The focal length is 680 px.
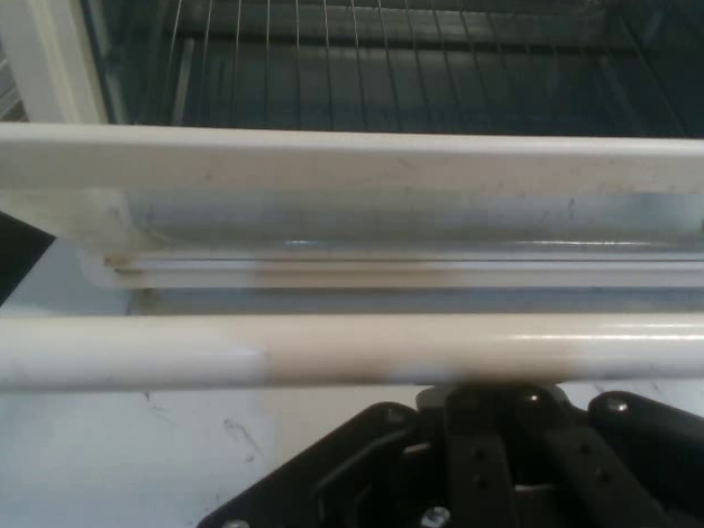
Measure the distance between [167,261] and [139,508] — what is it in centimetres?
12.7

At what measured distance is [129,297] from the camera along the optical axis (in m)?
0.419

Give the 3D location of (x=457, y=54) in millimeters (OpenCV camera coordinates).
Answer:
(93, -186, 603)

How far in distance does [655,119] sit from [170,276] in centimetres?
39.9

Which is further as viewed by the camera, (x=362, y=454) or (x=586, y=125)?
(x=586, y=125)

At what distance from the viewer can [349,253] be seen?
382mm

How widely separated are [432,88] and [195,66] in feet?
0.655

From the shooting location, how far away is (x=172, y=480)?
358 millimetres

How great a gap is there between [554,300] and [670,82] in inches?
8.58

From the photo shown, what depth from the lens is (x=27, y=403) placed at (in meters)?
0.378

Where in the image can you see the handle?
(354, 349)

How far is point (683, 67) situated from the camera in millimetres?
522

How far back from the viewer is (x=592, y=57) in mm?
611

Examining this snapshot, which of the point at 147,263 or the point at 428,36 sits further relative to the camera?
the point at 428,36

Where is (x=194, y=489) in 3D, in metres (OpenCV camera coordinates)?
(-0.082, 0.117, 0.356)

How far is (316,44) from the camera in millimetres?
593

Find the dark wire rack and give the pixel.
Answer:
[386, 63]

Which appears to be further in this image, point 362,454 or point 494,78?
point 494,78

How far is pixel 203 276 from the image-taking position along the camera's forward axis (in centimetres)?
37.5
